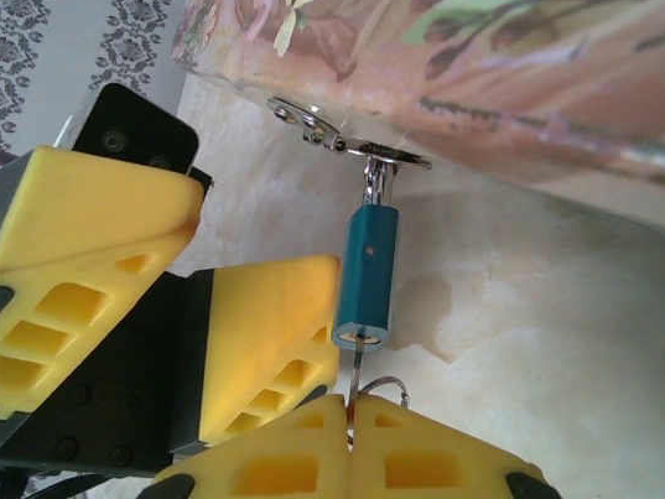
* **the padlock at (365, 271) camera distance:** 9.0 cm
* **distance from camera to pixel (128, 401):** 15.0 cm
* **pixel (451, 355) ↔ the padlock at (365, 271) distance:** 7.1 cm
